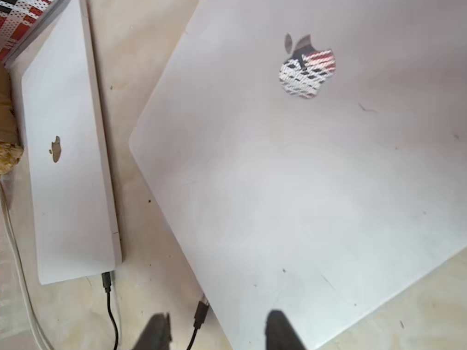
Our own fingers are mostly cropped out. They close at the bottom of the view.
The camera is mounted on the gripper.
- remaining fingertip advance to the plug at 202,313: 10 cm.
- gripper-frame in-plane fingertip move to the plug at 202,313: Left: 1 cm; down: 12 cm.
